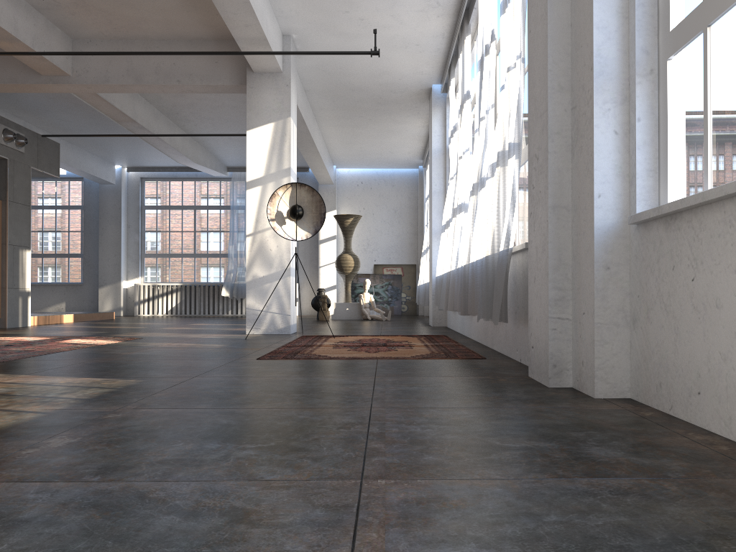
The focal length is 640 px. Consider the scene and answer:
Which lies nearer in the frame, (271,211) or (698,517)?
(698,517)

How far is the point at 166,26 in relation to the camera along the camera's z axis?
8.19m

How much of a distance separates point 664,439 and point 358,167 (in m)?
15.4

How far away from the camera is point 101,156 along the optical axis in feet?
51.4

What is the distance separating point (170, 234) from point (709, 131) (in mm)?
16463

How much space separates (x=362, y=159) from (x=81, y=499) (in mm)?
15088

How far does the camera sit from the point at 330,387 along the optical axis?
3.45m

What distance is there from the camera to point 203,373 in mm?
4074

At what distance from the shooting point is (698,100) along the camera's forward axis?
2625 millimetres

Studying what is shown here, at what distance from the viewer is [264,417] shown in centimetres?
257

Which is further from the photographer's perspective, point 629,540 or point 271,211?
point 271,211

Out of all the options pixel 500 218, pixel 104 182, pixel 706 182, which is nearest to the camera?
pixel 706 182

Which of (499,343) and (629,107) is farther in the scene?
(499,343)

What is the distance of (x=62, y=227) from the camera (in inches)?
677

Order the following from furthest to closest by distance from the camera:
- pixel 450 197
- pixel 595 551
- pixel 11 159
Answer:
pixel 11 159 > pixel 450 197 > pixel 595 551

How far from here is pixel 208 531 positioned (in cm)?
132

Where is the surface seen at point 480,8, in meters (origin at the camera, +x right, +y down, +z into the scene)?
(0.89, -2.94, 6.66)

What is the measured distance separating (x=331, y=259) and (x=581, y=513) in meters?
15.7

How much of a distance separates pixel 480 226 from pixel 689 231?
297 centimetres

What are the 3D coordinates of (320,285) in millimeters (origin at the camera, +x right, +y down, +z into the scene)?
(-1994, -112, 16945)

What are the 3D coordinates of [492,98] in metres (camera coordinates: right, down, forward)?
(0.90, -1.76, 5.86)

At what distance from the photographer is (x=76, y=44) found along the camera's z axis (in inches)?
337

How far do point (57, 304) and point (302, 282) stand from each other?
6.65 metres
